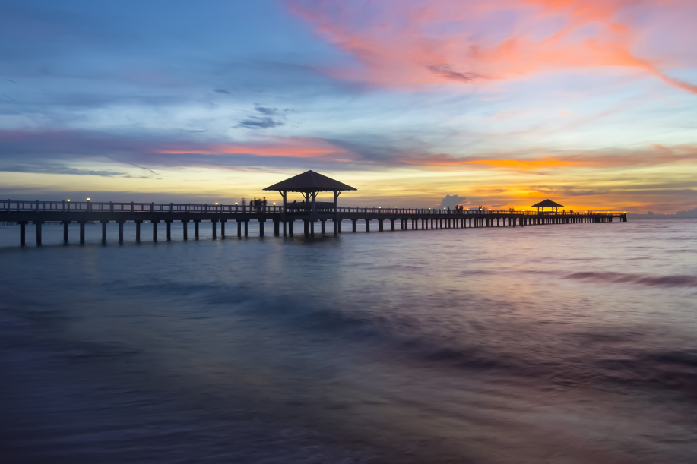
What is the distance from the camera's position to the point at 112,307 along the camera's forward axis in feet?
42.5

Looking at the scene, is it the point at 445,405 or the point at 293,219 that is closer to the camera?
the point at 445,405

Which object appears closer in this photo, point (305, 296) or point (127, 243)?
point (305, 296)

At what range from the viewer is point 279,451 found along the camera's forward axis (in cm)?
448

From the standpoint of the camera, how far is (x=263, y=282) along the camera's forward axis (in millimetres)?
18519

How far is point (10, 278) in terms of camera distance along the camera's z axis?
1831 centimetres

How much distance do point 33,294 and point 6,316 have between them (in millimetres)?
4059

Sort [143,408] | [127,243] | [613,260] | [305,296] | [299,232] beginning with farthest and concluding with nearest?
[299,232], [127,243], [613,260], [305,296], [143,408]

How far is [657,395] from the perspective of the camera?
6420mm

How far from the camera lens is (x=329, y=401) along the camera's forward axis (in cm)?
593

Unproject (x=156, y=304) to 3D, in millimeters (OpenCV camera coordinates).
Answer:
(-5240, 1969, 13827)

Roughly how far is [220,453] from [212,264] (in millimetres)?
20656

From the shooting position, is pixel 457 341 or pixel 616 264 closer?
pixel 457 341

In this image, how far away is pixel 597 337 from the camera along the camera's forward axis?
9.60 m

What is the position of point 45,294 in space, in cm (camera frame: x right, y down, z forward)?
(-887, 183, 1480)

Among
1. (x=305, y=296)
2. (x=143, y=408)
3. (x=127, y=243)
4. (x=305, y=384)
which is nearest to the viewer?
(x=143, y=408)

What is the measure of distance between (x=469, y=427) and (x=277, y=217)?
38318mm

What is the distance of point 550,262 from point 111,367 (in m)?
23.8

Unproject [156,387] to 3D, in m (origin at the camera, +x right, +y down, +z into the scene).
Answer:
(-2.38, 1.93, 6.29)

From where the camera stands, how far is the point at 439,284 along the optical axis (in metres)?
18.0

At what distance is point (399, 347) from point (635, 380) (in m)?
3.65

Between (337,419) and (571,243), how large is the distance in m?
42.0

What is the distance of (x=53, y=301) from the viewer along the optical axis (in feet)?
44.3
